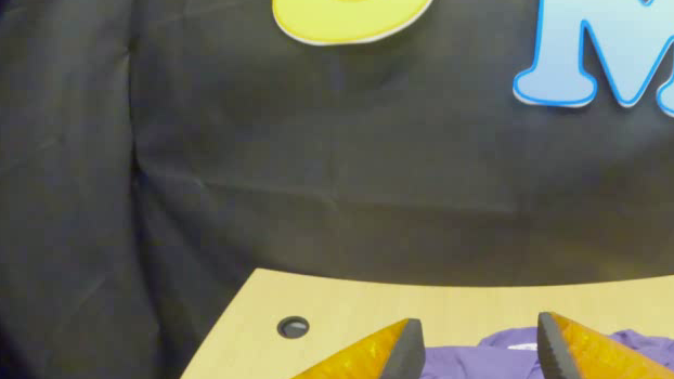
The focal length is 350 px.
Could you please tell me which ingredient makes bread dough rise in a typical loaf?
Yeast
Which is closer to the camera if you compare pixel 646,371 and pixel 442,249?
pixel 646,371
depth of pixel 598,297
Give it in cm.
45.0
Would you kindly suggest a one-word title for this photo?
Fabric
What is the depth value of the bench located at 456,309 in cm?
53.7
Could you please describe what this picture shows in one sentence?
A gripper with orange fingers is held over a light wood tabletop with purple fabric on it, in front of a black backdrop with a blue letter M and part of a yellow shape.
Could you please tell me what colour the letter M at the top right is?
Light blue
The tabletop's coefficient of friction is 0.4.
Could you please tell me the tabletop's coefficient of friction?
0.4
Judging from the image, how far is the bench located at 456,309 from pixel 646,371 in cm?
51.7
